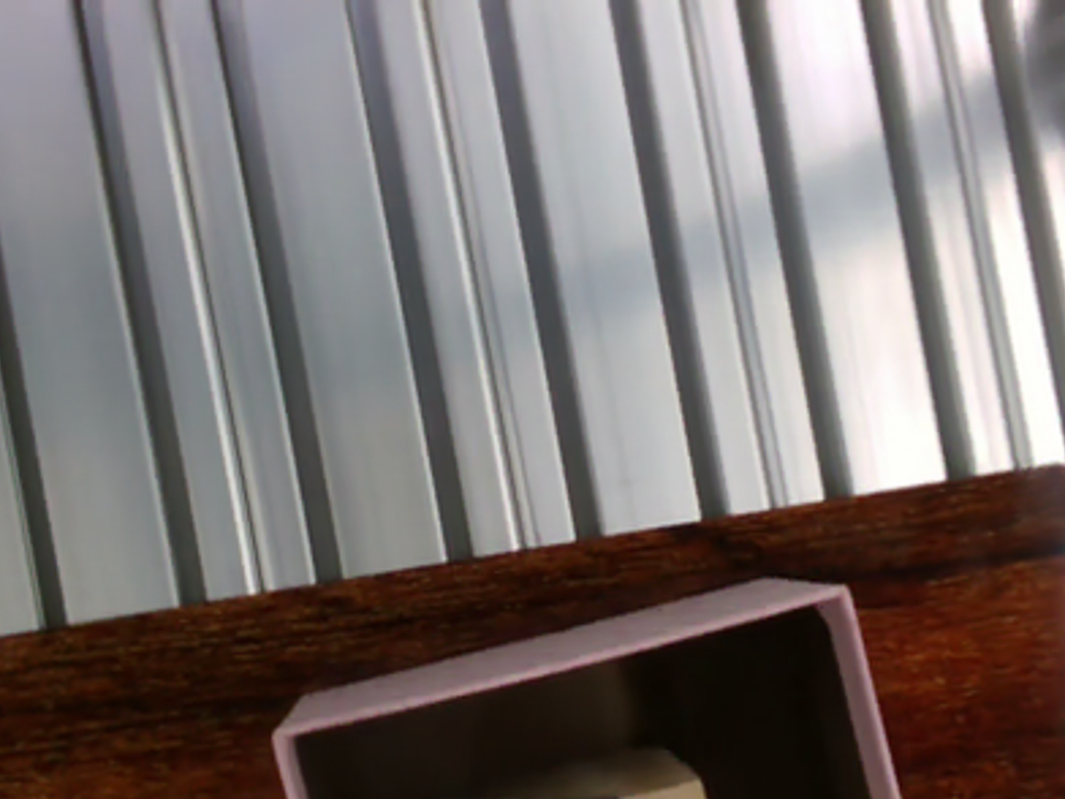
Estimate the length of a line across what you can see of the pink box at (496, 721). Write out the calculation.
True size ≈ 14.9 cm
Edges: (286, 721), (878, 721)
Apparent size = 878 - 286 = 592 px
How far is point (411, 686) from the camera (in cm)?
32.2
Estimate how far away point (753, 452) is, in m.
0.386
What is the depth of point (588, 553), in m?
0.378
